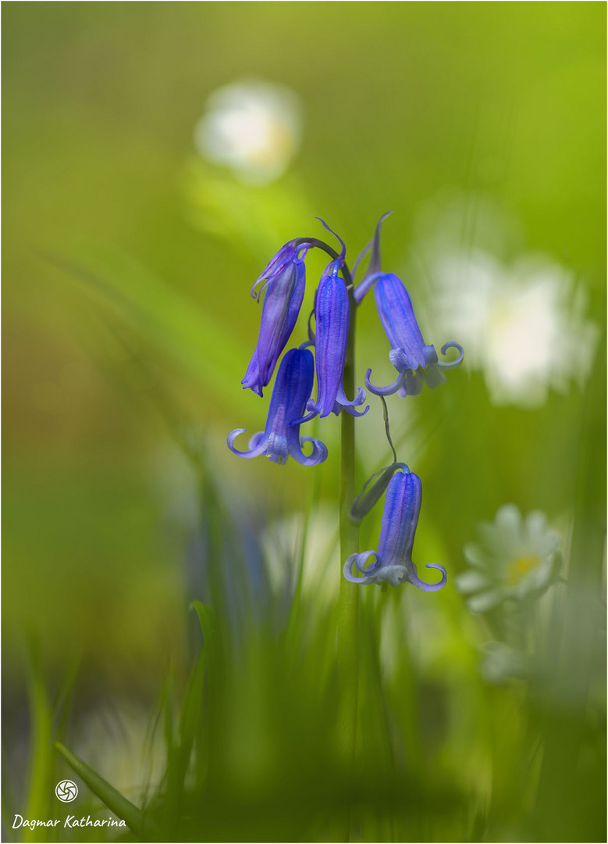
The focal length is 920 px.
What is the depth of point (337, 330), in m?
0.117
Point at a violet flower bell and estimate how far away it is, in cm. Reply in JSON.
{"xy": [332, 343], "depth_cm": 11.6}
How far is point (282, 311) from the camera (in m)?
0.118
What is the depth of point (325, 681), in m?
0.131
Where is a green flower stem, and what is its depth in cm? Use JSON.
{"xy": [346, 533], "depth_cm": 12.0}
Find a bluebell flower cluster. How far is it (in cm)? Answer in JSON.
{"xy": [332, 387], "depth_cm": 11.6}
